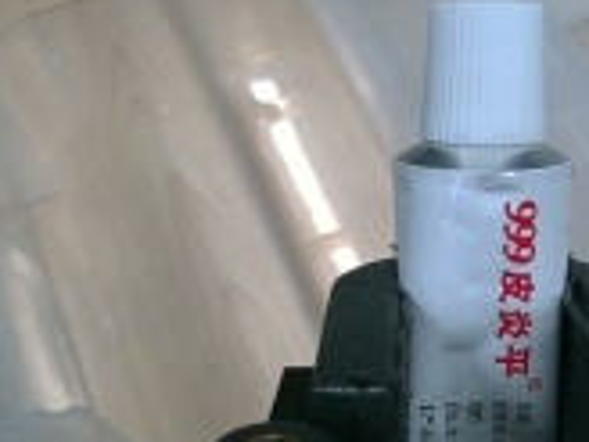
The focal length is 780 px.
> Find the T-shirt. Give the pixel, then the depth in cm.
I can't find the T-shirt in this picture.
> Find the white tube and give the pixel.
[472, 368]
